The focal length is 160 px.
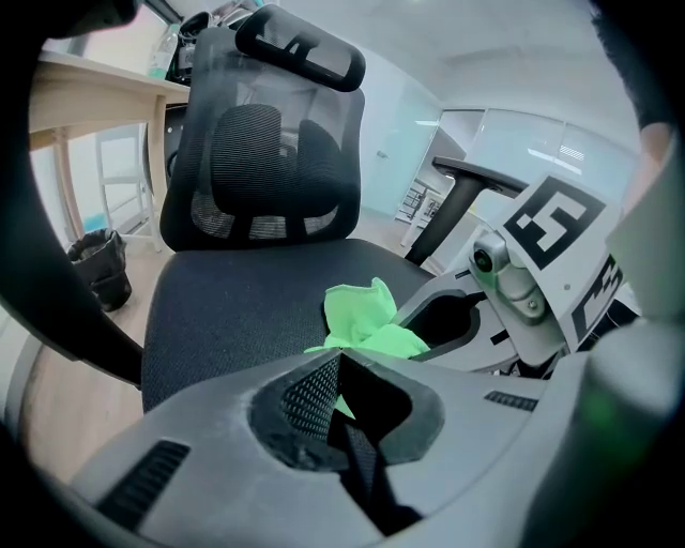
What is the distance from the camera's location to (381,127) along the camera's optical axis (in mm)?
1953

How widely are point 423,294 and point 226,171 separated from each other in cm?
37.8

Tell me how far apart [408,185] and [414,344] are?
321.4cm

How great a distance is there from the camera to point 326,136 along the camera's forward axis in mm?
328

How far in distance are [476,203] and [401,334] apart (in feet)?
8.492

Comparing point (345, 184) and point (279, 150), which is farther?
point (345, 184)

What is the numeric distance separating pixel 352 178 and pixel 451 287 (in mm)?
412

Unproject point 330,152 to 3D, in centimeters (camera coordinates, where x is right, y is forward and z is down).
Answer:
(-3.2, 35.2, -29.9)

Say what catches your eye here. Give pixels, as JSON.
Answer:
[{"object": "wooden table", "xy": [96, 86]}, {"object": "dark bin", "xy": [102, 267]}, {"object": "mesh backrest", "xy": [269, 162]}]

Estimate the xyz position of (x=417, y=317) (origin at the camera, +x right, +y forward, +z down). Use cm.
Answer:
(7.0, 14.0, 4.3)

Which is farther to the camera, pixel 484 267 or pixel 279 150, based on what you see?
pixel 279 150

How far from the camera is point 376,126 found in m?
1.933

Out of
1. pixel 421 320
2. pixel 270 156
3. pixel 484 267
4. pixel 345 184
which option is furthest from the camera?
pixel 345 184

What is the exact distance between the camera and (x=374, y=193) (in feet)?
8.778

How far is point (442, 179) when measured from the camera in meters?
2.571

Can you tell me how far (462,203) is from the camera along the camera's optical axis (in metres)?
0.356

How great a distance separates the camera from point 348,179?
41.3 centimetres

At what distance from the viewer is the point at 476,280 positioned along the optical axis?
0.363ft
